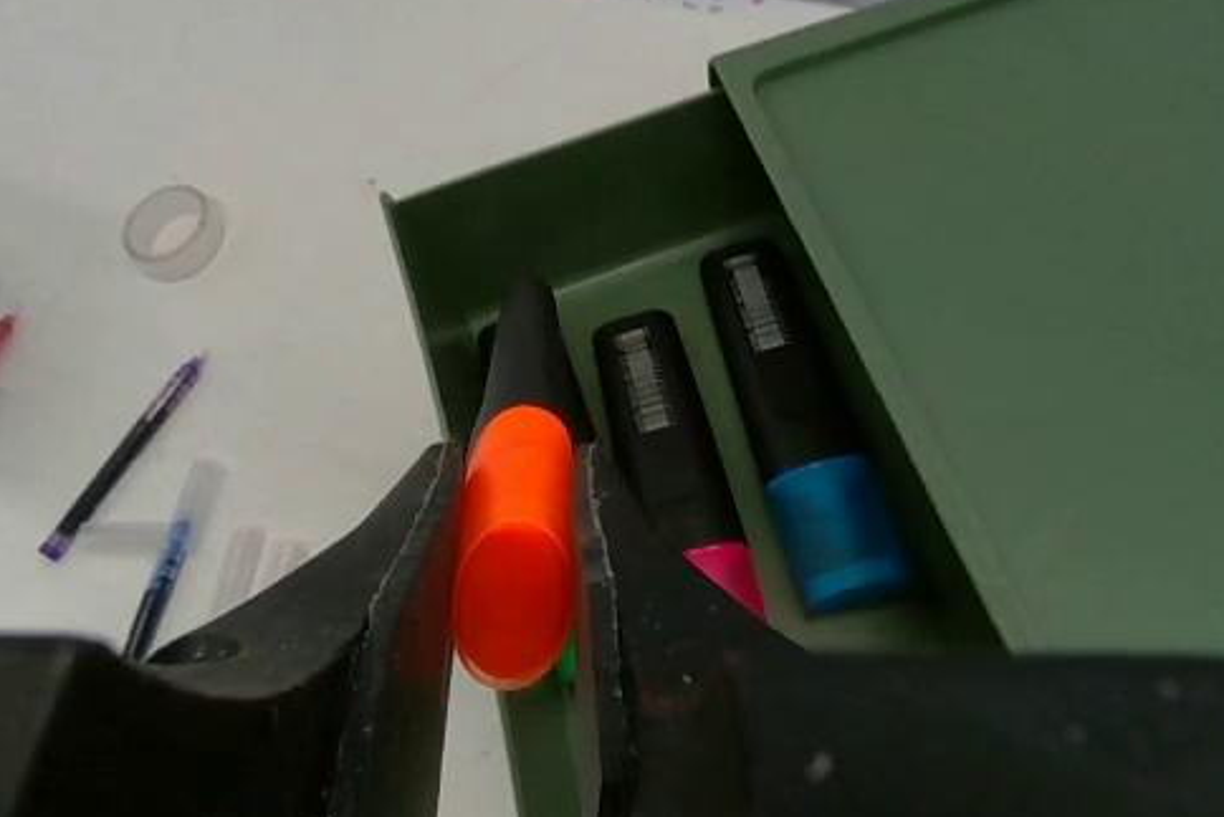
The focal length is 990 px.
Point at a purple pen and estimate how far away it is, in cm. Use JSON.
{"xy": [160, 411], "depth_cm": 48.7}
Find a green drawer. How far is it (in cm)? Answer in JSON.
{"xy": [1071, 175], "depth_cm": 20.8}
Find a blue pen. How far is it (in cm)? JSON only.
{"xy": [203, 479], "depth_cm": 46.5}
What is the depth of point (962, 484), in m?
0.18
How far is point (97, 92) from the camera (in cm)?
61.9
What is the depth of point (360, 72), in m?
0.59
